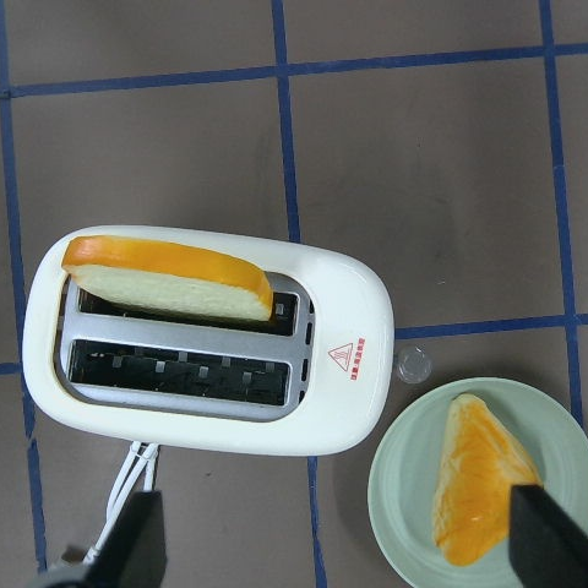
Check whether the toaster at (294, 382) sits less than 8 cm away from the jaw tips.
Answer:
No.
